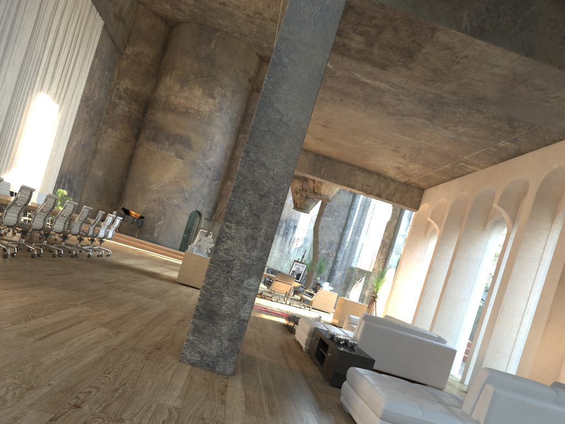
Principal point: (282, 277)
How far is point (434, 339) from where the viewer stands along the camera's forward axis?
21.8 ft

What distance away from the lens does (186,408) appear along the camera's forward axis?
286 cm

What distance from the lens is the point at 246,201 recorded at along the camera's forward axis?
3.91m

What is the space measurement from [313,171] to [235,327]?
832cm

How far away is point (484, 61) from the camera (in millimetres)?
4331

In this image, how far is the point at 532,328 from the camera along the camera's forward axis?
20.5ft

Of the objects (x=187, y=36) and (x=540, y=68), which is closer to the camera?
(x=540, y=68)

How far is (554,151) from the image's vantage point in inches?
274

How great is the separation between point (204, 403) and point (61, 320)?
175cm

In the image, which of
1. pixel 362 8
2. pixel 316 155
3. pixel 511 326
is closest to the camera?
pixel 362 8

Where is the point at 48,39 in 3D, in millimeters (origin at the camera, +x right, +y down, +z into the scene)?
(-7848, -7993, 16285)

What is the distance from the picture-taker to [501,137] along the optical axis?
7364 mm

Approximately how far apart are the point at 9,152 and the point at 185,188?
31.5ft

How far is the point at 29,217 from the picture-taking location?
10.2 metres

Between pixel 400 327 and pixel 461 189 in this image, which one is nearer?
pixel 400 327

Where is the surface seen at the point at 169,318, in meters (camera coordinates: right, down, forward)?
(-1.36, 0.49, 5.80)

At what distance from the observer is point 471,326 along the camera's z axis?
3276 cm

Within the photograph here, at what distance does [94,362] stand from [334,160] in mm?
9466

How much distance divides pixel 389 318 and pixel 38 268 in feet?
18.9

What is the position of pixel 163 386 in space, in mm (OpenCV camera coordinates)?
(-775, 704, 3146)

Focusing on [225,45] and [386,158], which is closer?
[386,158]

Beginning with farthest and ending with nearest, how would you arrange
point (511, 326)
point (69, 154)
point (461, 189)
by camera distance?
point (69, 154) → point (461, 189) → point (511, 326)

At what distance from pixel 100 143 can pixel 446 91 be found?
74.2 feet
